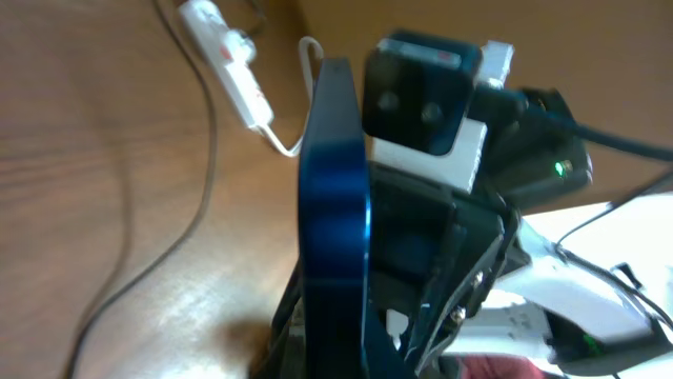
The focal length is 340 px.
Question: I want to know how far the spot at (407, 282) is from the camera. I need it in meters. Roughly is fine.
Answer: 0.17

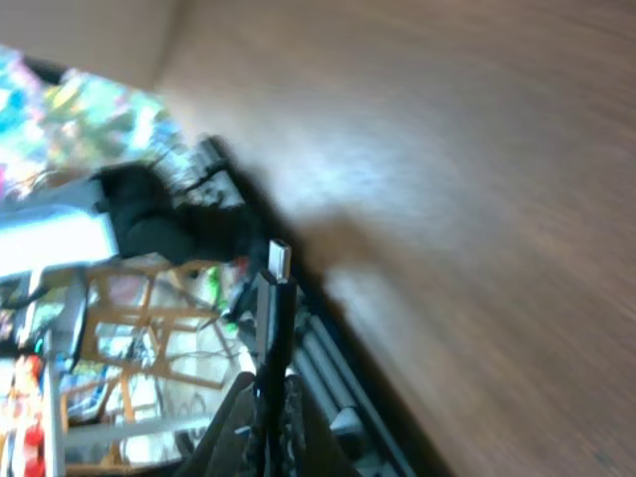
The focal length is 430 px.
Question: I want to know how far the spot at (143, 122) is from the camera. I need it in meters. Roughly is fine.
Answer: 2.43

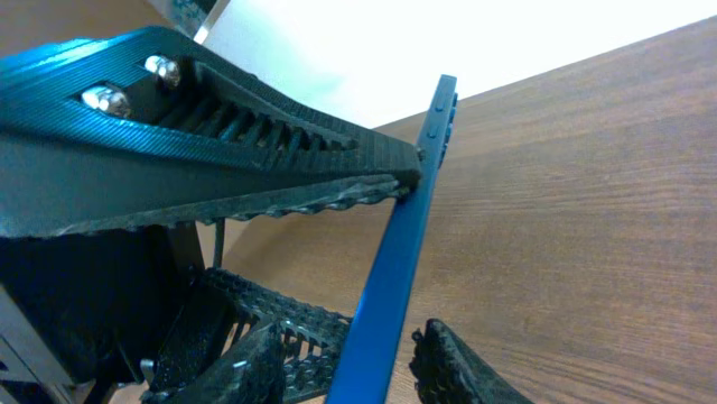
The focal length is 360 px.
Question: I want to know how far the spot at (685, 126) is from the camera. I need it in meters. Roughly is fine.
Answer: 0.30

